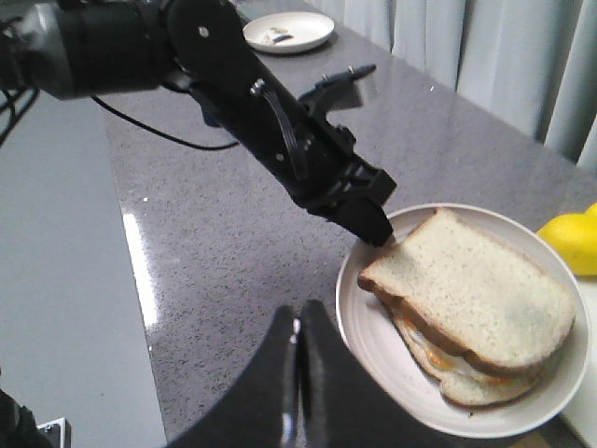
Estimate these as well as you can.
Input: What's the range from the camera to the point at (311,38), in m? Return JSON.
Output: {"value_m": 1.110}
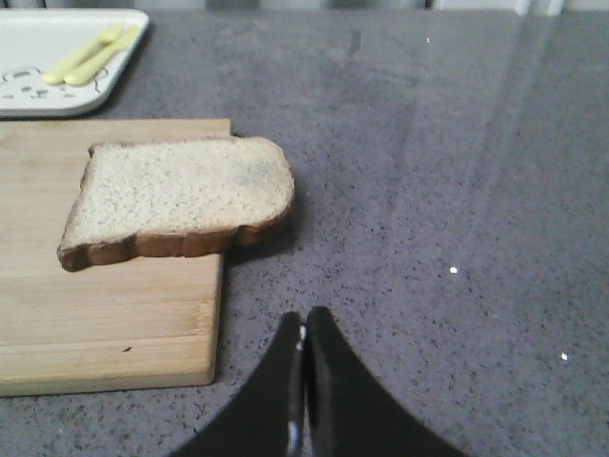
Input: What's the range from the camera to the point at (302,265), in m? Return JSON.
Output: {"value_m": 0.298}
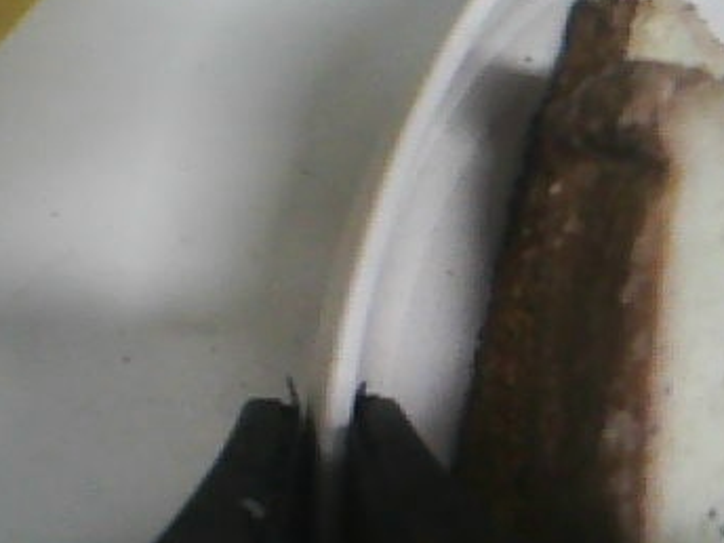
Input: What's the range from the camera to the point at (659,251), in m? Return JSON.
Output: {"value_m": 0.125}
